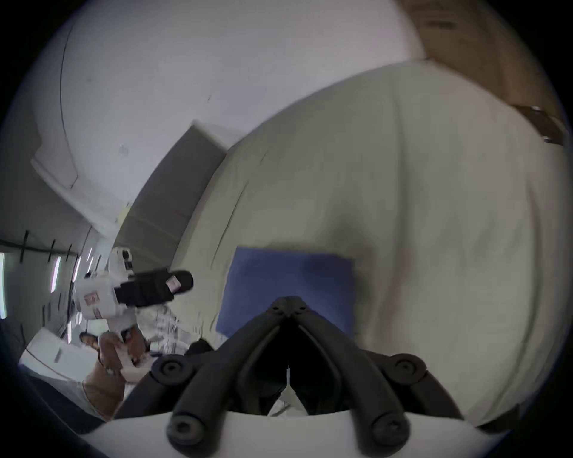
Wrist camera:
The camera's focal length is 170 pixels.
Is the spot at (248, 331) more than 11 centimeters from where the picture was taken? (Y/N)
Answer: N
Is the spot at (189, 110) more than 72 centimeters from where the picture was taken? (Y/N)
Answer: Y
Is the spot at (394, 190) more than 12 centimeters from where the picture was taken? (Y/N)
Answer: Y
Is the spot at (218, 215) more than 25 centimeters from where the picture was taken? (Y/N)
Answer: Y
Is the spot at (153, 124) more than 80 centimeters from where the picture was taken? (Y/N)
Answer: Y
Is the spot at (200, 166) more than 200 centimeters from where the picture was taken? (Y/N)
Answer: N
